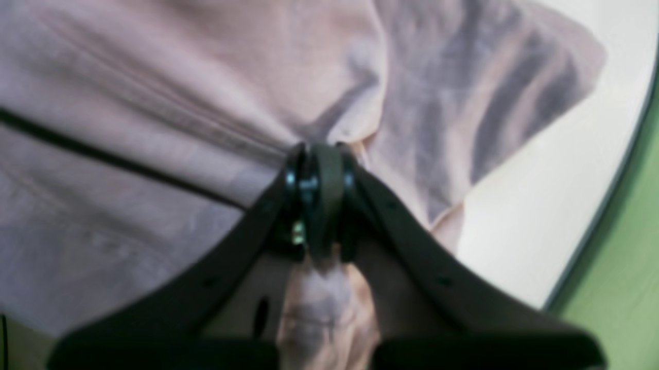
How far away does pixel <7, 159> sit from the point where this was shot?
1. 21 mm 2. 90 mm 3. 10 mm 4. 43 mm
2.
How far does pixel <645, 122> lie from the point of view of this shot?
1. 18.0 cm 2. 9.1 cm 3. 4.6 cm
1.
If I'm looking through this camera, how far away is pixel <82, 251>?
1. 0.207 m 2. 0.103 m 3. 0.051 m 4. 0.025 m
2.
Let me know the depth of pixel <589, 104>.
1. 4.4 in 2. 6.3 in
2.
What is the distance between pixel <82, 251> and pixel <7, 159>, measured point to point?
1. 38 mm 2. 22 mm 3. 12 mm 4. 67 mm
1.
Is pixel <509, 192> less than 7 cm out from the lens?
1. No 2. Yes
1.
